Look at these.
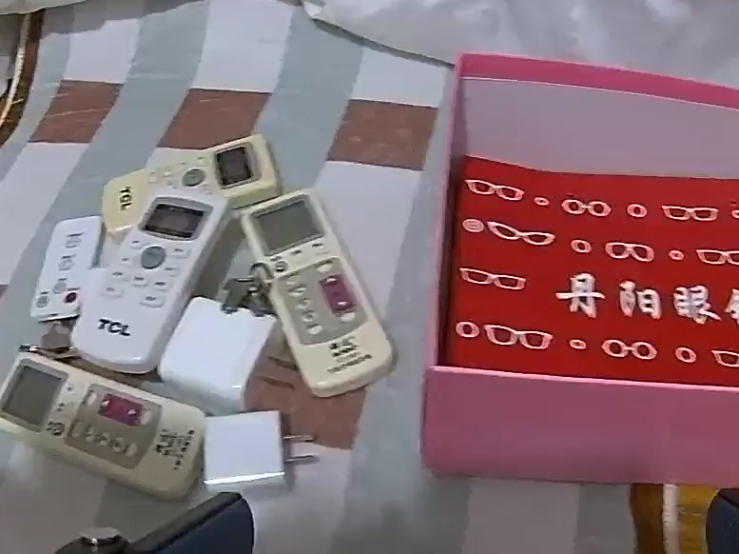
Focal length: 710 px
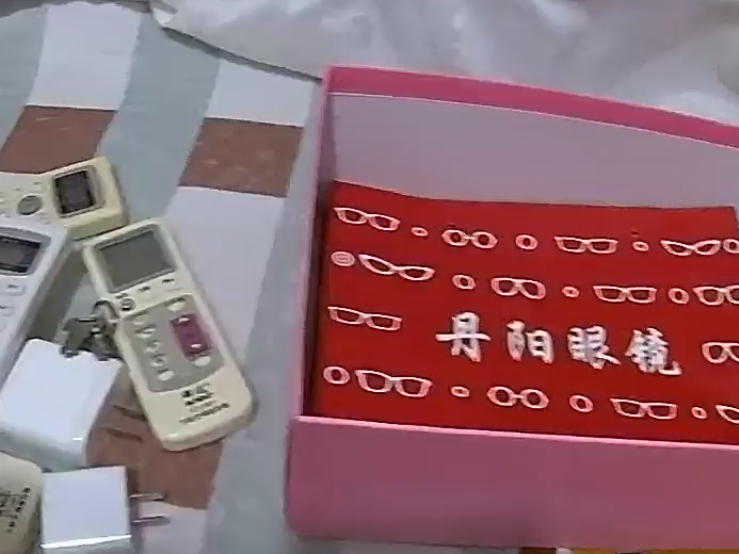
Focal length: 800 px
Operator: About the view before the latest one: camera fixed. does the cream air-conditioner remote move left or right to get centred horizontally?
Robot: right
